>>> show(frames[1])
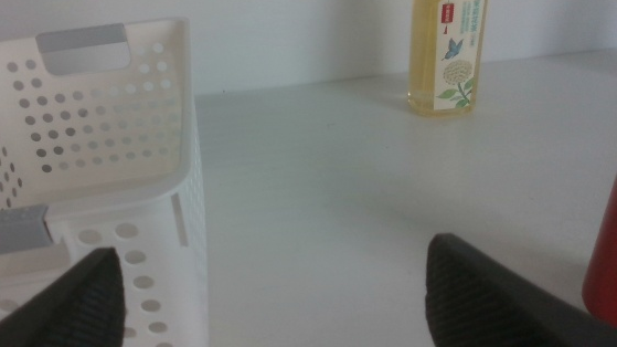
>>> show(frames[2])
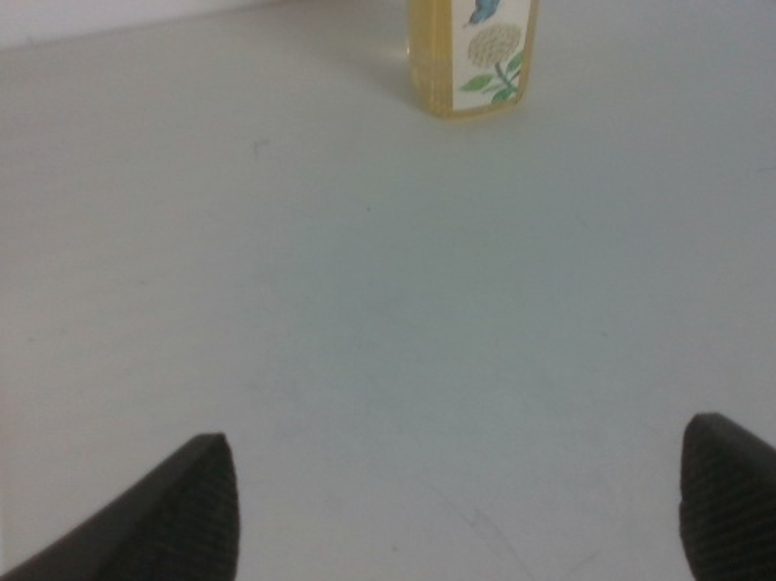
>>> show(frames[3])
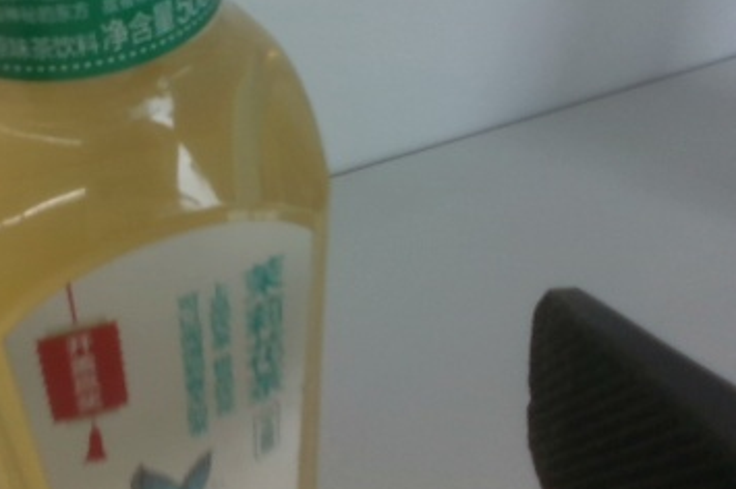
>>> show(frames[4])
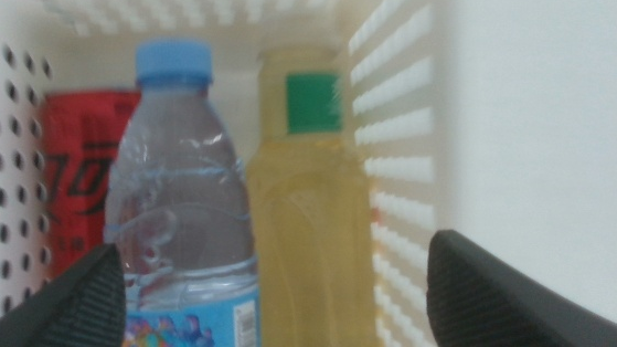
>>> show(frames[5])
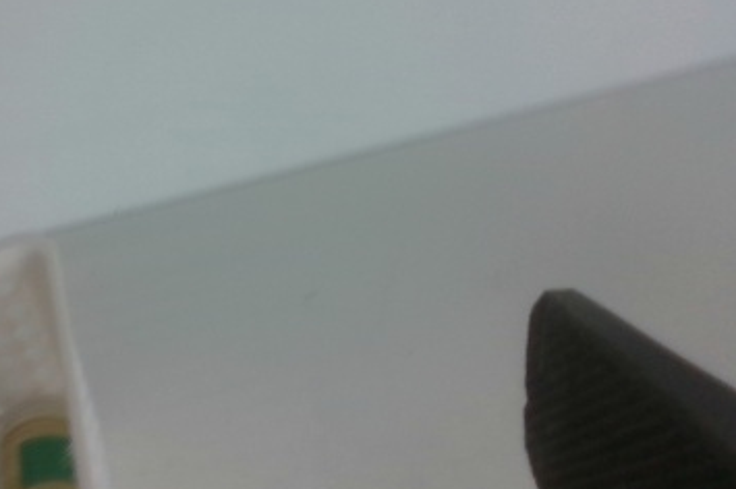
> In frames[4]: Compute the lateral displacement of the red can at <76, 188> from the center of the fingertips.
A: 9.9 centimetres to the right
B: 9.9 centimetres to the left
B: 9.9 centimetres to the left
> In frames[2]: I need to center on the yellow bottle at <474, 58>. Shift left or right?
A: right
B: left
A: right
